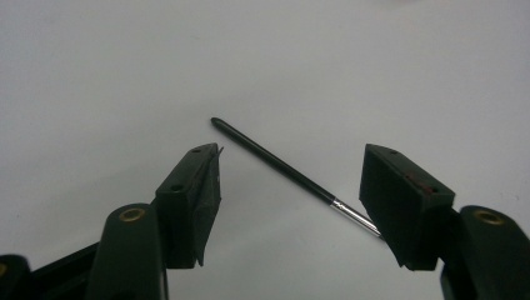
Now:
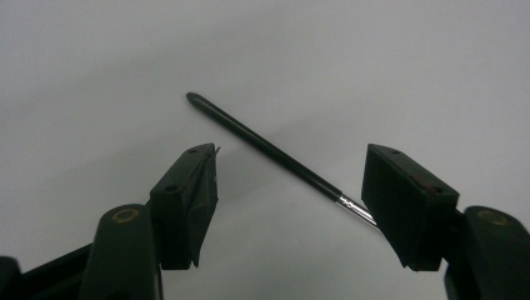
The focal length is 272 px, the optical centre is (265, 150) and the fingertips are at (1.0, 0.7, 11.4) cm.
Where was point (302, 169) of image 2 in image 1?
[300, 176]
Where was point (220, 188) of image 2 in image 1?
[224, 190]
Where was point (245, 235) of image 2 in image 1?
[249, 236]
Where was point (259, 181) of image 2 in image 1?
[262, 188]
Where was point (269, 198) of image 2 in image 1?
[272, 201]
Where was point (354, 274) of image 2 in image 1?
[350, 270]
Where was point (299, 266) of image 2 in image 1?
[300, 263]
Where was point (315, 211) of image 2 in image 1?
[313, 213]
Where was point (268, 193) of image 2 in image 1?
[271, 197]
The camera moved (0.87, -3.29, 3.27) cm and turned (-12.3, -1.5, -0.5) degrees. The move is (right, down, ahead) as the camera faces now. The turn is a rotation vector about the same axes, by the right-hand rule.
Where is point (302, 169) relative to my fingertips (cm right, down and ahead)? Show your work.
In image 1: (300, 176)
Lens distortion: small
Without the rotation = (300, 176) rotated by (12.3, 1.5, 0.5) degrees = (307, 118)
Parallax in y = 118 − 169 = -51 px
Pixels from centre = 118 − 150 = -32 px
Depth = (focal length × move down − pixels from centre × move ahead) / parallax = (272 × (-3.29) − (-32) × 3.27) / (-51) = (-894.88 − (-104.64)) / (-51) = -790.24 / (-51) = 15.5 cm
Right of the camera = (x − centre x) × depth / focal length = (302 − 265) × 15.5 / 272 = 2.1 cm
Down from the camera = (y − centre y) × depth / focal length = (169 − 150) × 15.5 / 272 = 1.1 cm
Offset = (right, down, depth) − fingertips = (2.1, 1.1, 15.5) − (1.0, 0.7, 11.4) = (1.1, 0.4, 4.1) cm
Between the fingers? no
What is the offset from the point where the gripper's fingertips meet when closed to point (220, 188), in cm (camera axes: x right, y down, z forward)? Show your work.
In image 1: (224, 190)
Lens distortion: small
Without the rotation = (224, 190) rotated by (12.3, 1.5, 0.5) degrees = (231, 131)
Parallax in y = 131 − 188 = -57 px
Pixels from centre = 131 − 150 = -19 px
Depth = (focal length × move down − pixels from centre × move ahead) / parallax = (272 × (-3.29) − (-19) × 3.27) / (-57) = (-894.88 − (-62.13)) / (-57) = -832.75 / (-57) = 14.6 cm
Right of the camera = (x − centre x) × depth / focal length = (220 − 265) × 14.6 / 272 = -2.4 cm
Down from the camera = (y − centre y) × depth / focal length = (188 − 150) × 14.6 / 272 = 2.0 cm
Offset = (right, down, depth) − fingertips = (-2.4, 2.0, 14.6) − (1.0, 0.7, 11.4) = (-3.4, 1.3, 3.2) cm
Between the fingers? no
